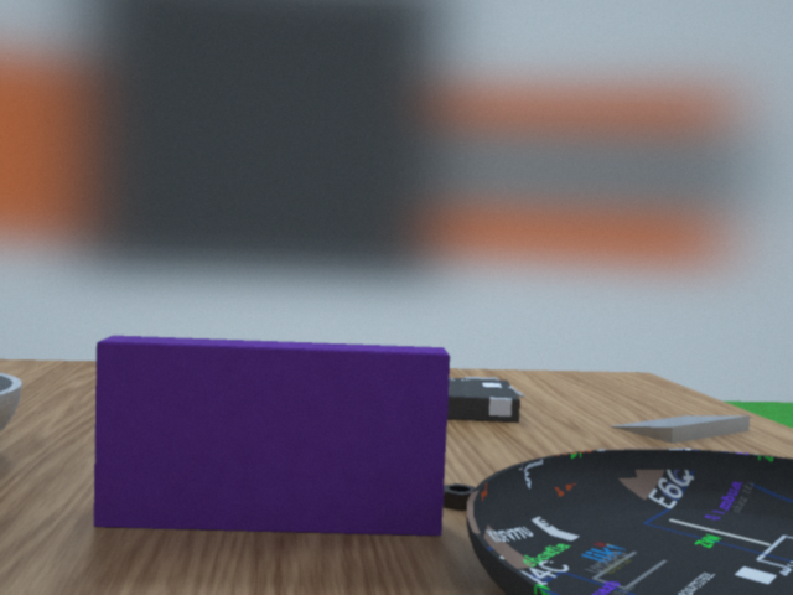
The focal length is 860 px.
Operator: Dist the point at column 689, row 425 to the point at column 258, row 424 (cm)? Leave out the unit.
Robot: 33.5
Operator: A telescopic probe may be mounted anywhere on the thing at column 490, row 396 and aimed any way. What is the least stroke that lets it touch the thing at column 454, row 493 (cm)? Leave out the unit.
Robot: 18.4
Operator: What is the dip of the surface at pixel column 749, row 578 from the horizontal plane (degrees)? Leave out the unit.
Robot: 0
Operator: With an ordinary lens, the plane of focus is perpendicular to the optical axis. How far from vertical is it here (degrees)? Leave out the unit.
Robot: 4
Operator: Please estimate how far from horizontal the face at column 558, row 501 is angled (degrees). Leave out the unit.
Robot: 30
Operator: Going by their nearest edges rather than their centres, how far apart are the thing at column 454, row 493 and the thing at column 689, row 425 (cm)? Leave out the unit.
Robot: 20.5
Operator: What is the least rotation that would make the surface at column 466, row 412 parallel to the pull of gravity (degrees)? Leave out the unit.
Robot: 0
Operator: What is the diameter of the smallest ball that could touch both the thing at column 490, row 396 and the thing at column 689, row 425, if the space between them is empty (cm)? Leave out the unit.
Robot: 6.5
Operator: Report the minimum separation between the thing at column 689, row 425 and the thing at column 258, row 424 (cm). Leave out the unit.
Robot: 23.8
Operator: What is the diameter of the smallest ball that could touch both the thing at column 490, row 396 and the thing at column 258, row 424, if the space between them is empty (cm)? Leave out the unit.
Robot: 21.6
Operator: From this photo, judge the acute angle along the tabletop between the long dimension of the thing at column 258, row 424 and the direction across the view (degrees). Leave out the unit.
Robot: 3
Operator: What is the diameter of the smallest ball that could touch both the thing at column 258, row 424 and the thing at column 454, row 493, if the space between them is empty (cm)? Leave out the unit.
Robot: 1.7
